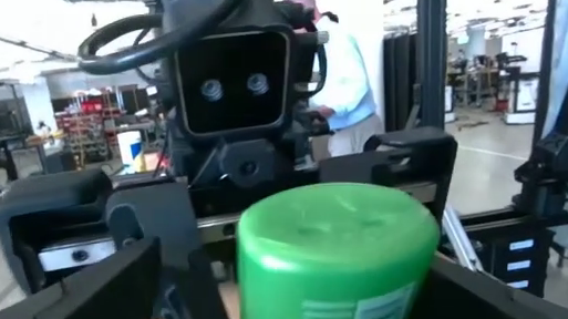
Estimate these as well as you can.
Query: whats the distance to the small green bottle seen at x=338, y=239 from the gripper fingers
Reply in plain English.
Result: The distance separating the small green bottle seen at x=338, y=239 from the fingertips is 3.9cm.
